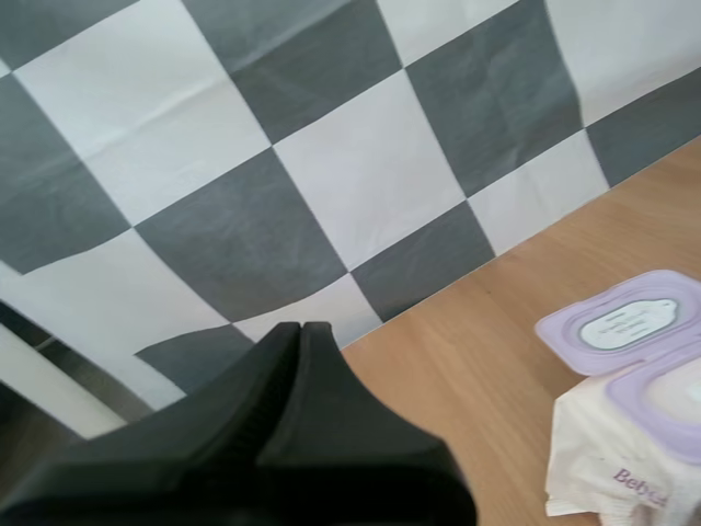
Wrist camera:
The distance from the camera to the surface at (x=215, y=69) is 15 inches.
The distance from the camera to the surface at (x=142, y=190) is 16 inches.
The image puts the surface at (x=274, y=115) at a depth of 16 inches.
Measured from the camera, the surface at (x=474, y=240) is 19 inches away.
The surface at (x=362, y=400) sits 3 inches from the camera.
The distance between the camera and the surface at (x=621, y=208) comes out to 18 inches.
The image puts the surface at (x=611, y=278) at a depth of 16 inches.
